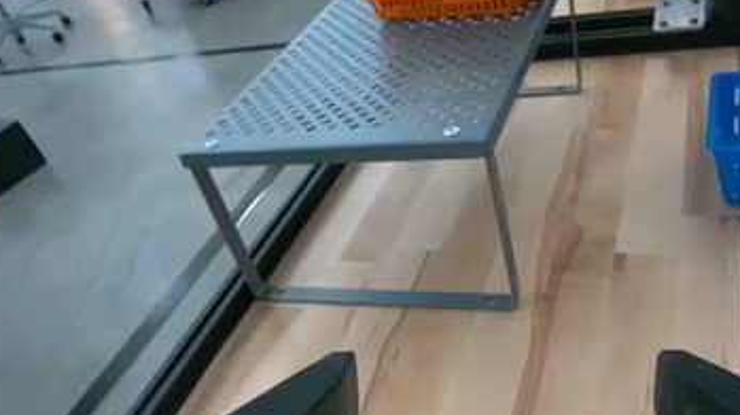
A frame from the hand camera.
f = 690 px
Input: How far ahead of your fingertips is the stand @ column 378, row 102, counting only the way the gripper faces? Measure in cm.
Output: 36
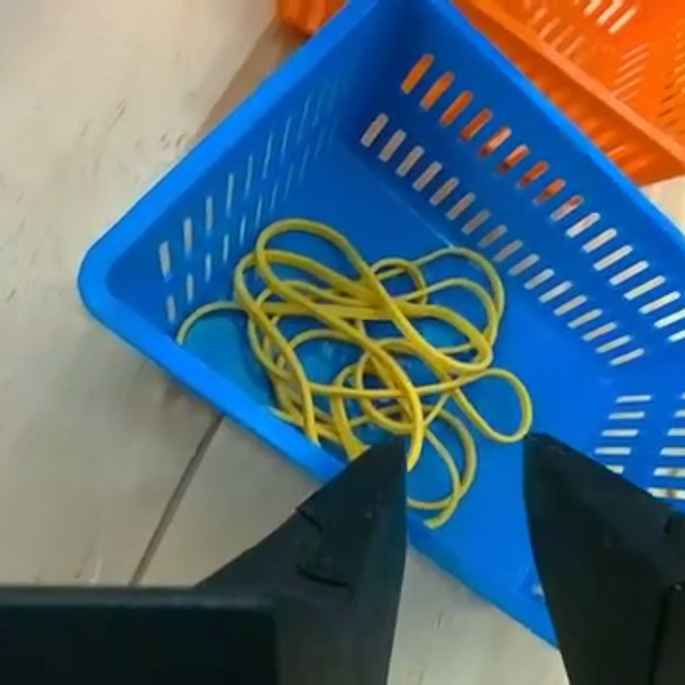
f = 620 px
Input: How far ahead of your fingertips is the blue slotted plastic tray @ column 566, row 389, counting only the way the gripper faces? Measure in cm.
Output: 10
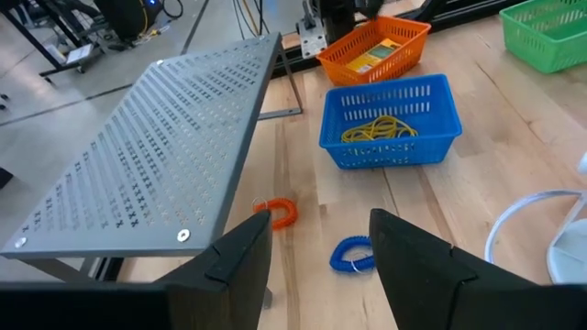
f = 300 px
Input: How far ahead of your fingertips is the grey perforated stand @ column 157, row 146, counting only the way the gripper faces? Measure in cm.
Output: 20
